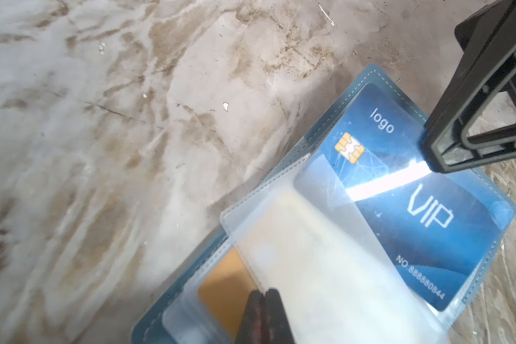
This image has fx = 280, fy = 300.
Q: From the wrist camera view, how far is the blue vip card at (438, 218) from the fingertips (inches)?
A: 3.4
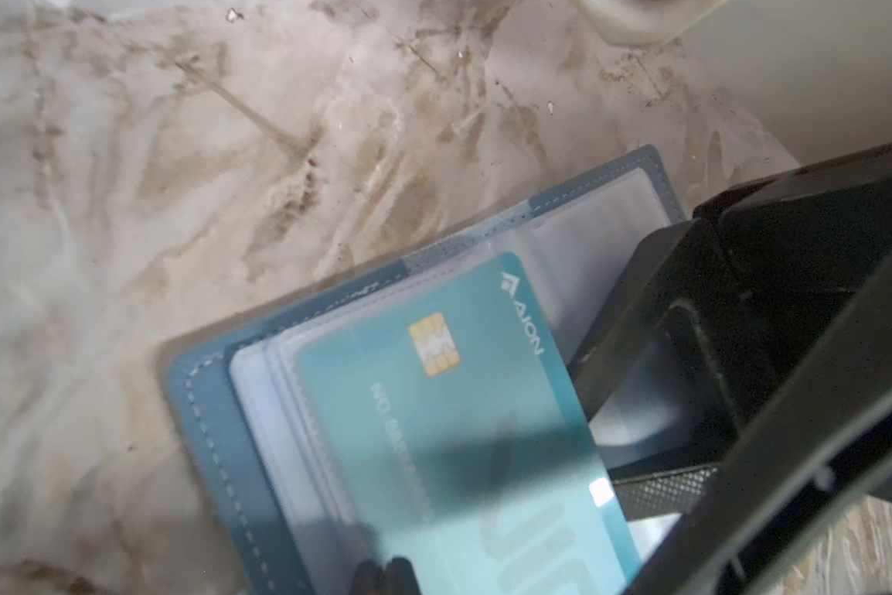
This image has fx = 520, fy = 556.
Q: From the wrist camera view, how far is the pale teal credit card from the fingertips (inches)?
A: 1.2
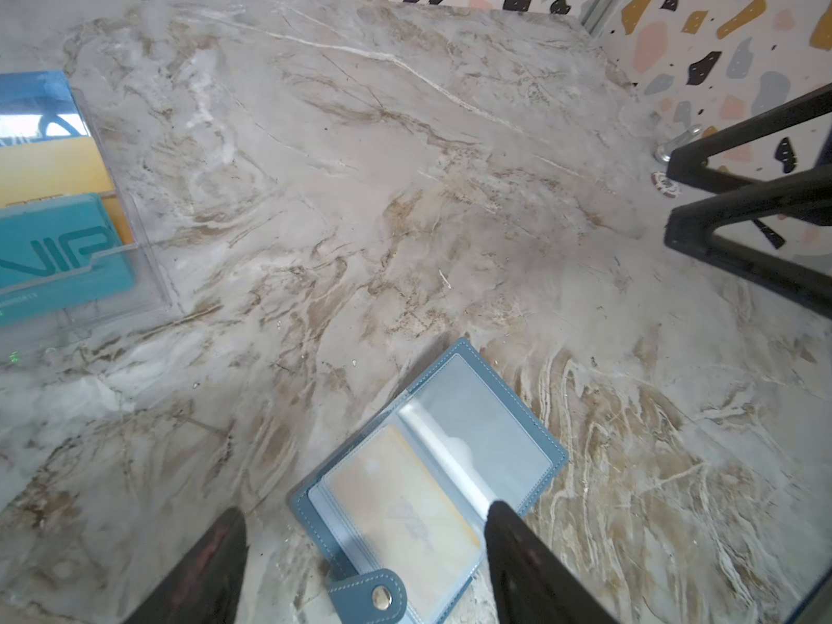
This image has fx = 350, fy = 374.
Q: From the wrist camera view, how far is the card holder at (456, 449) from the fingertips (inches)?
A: 5.7
